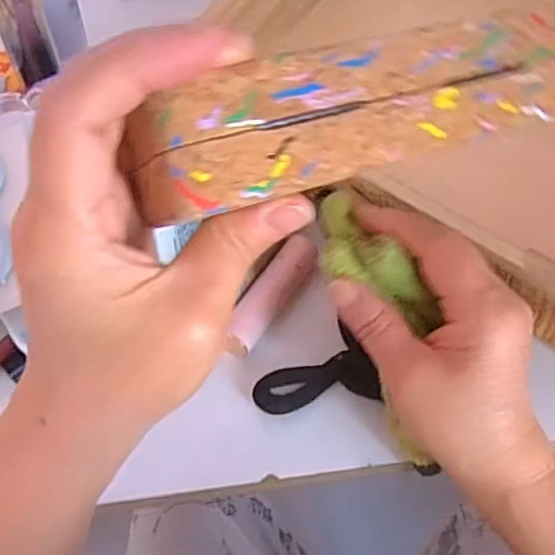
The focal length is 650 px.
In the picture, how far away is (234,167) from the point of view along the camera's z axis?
0.613ft

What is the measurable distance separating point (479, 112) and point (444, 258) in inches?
3.00

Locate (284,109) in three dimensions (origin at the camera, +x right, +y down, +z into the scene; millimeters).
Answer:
(2, -50, 194)

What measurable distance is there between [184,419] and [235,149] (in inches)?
7.34

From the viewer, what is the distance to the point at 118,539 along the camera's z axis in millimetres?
614

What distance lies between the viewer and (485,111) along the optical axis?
0.732ft

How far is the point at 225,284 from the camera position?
8.04 inches

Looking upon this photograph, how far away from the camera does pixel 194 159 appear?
0.597ft

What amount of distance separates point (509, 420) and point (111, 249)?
183 mm

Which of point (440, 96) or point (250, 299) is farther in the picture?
point (250, 299)

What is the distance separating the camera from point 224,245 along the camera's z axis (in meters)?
0.20

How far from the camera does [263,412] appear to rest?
1.129ft

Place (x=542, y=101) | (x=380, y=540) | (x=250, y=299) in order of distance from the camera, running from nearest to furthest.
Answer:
(x=542, y=101) → (x=250, y=299) → (x=380, y=540)

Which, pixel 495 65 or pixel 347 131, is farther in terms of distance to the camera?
pixel 495 65

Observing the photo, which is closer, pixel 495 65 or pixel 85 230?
pixel 85 230

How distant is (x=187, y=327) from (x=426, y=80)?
0.370 ft

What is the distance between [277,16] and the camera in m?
0.45

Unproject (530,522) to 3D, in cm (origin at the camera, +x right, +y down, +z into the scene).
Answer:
(10.6, 10.3, 27.2)

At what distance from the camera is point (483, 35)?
0.727 feet

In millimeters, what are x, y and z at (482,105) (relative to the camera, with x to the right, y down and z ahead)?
(71, -60, 223)

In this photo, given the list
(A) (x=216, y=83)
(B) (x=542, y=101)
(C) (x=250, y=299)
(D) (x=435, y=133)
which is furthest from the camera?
(C) (x=250, y=299)

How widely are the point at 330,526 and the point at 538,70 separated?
86.3cm
